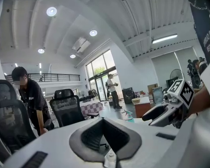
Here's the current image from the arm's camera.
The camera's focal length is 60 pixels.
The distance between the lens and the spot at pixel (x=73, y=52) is 224.0 inches.
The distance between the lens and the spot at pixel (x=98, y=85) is 228.3 inches.
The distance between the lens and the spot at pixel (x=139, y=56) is 139.0 inches.
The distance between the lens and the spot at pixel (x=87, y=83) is 249.0 inches.
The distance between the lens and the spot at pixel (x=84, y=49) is 206.3 inches.
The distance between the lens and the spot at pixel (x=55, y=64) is 195.3 inches.
